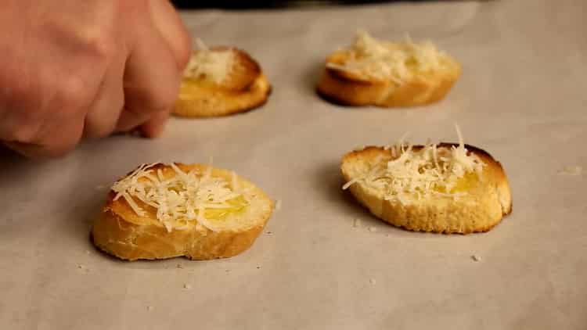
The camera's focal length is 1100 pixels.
At what distance from the camera does point x=74, y=88 appear (meters)? Format: JSON
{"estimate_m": 0.472}

In the actual world, the baguette slice near x=187, y=235 is how far from point x=74, y=88 (meters)? Format: JSON
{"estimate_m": 0.080}

Measure how far the shredded cheese pile near x=421, y=171 and point x=331, y=162 are from each other. (in meters) Format: JSON
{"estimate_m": 0.066}

What's the as-the-crow-flies distance from point x=25, y=86 to point x=102, y=31 (meters)? Format: JSON
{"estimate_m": 0.041}

Which one is deeper in the image, point x=331, y=162 or point x=25, y=86? Format: JSON
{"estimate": "point x=331, y=162"}

Camera-to-shredded cheese pile near x=421, y=171 range (meters)? Format: JSON
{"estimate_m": 0.513}

What depth would a depth sensor at the camera report for the baguette slice near x=187, y=235 (meters)? Format: JSON
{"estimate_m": 0.478}

What's the depth to point x=102, y=31 (meters)? Format: JSON
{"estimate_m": 0.473}

